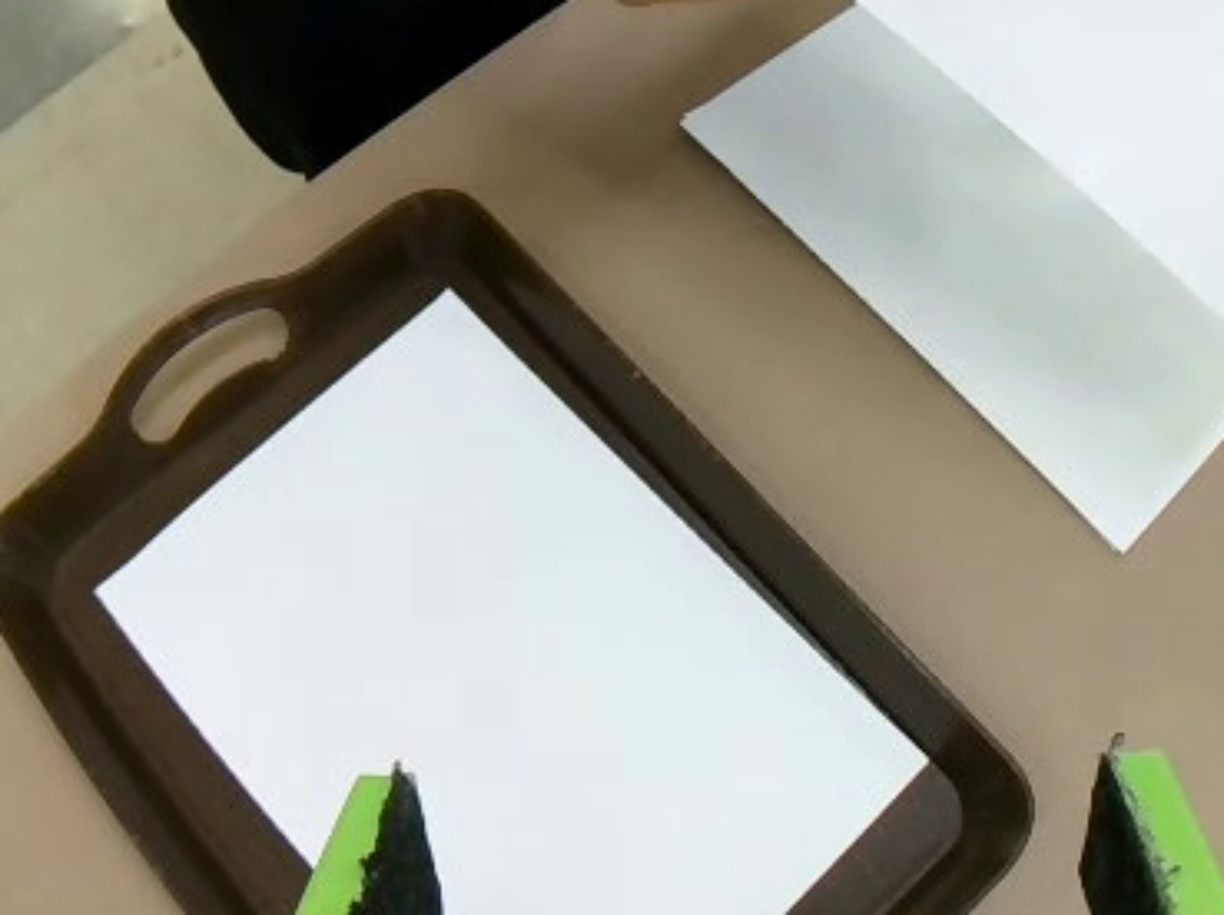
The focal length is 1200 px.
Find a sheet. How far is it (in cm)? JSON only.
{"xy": [990, 263], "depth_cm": 56.9}
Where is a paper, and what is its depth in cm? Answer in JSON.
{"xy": [432, 578], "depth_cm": 48.9}
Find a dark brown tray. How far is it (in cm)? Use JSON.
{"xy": [953, 827], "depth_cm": 46.5}
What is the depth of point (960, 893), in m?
0.441
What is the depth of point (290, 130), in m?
0.805
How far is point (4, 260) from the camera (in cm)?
149.6
